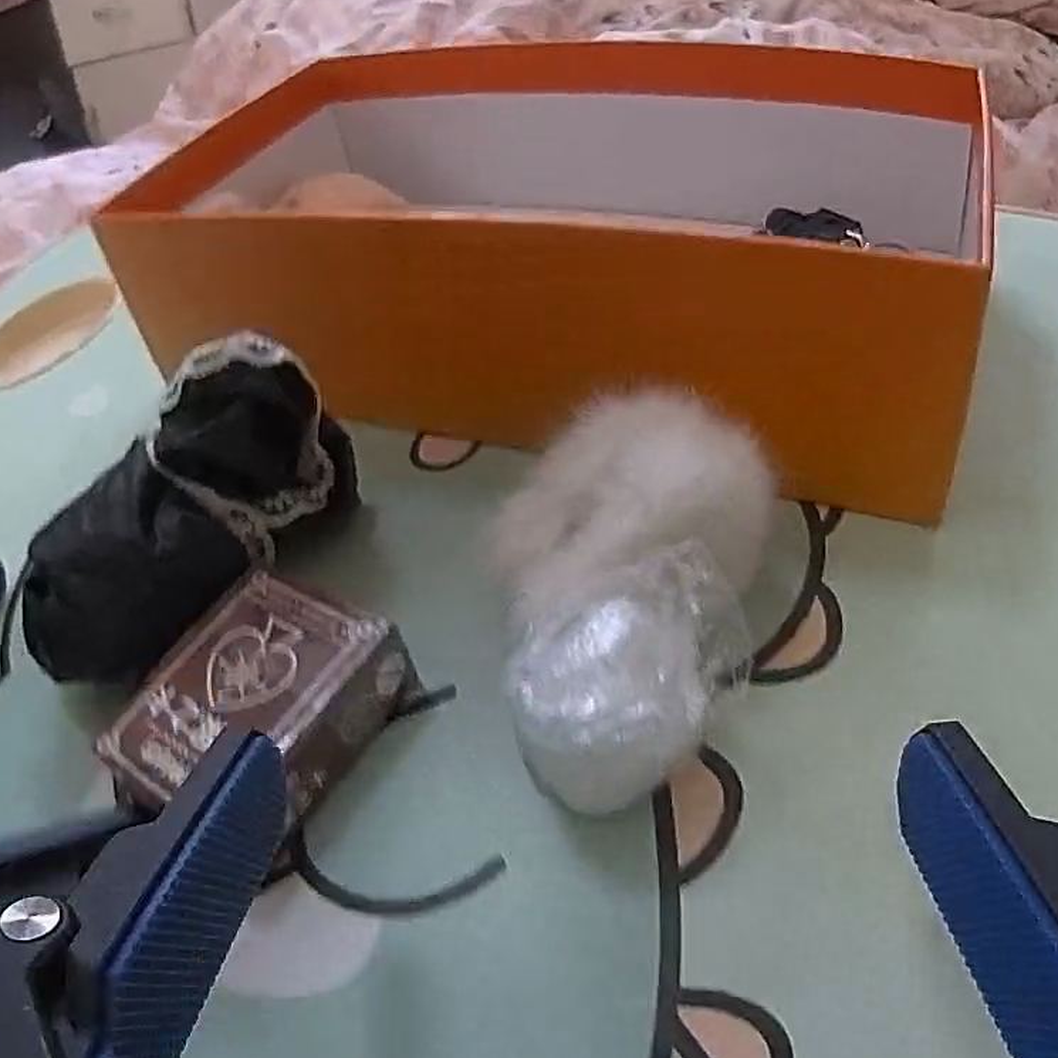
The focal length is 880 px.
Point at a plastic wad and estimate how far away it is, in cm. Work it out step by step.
Pixel: (614, 668)
Edge pixels: (574, 595), (682, 757)
Size in the image = √((682 − 574)² + (757 − 595)²) = 195 px
Physical size ≈ 3.2 cm
Depth = focal length × physical size / size in the image = 880 × 3.2 / 195 = 14.4 cm
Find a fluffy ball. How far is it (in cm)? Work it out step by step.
Pixel: (632, 467)
Edge pixels: (568, 808), (668, 388)
Size in the image = √((668 − 568)² + (808 − 388)²) = 432 px
Physical size ≈ 7.9 cm
Depth = focal length × physical size / size in the image = 880 × 7.9 / 432 = 16.1 cm
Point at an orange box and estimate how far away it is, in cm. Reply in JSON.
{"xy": [591, 325], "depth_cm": 18.5}
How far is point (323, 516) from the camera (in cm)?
21.2
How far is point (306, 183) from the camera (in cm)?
28.9
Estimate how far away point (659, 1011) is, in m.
0.123
